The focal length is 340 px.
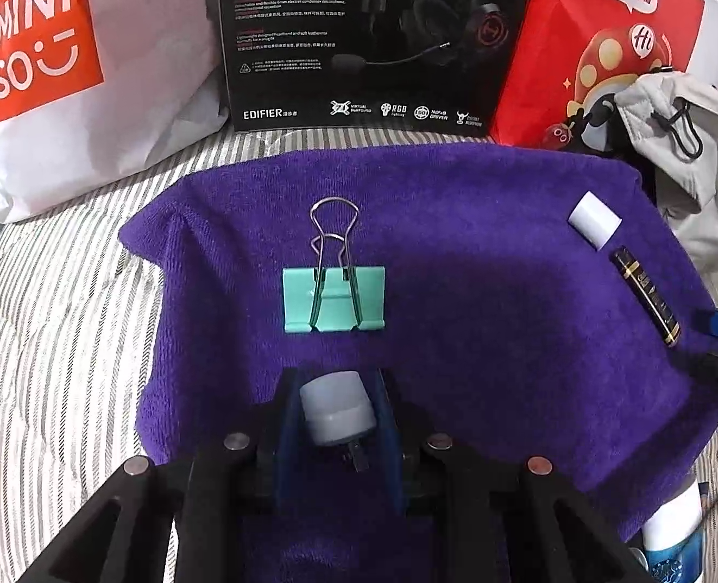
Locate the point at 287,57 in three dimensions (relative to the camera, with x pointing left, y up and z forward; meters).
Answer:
(0.045, 0.157, 0.179)

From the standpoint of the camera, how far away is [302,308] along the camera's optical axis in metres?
0.130

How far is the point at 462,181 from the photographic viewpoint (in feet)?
0.588

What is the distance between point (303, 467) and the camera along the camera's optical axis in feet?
0.353

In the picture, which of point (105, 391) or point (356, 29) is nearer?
point (105, 391)

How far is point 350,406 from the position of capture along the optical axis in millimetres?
100

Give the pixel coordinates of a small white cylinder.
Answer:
[338, 408]

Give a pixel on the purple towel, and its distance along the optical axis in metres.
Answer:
[478, 308], 0.153 metres

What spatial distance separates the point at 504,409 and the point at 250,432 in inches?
4.08

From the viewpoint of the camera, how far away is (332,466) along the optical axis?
10.9 cm

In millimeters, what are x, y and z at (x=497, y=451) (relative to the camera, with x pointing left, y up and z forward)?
(-58, -65, 117)

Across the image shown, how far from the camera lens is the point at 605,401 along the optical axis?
13.1 centimetres

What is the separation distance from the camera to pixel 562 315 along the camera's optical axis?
6.15 inches

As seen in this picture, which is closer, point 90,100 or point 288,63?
point 90,100

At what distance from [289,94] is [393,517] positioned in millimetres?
253

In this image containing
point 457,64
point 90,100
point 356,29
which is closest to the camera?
point 90,100

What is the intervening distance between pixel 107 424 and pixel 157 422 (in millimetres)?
59

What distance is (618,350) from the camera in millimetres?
148

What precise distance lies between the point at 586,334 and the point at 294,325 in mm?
153
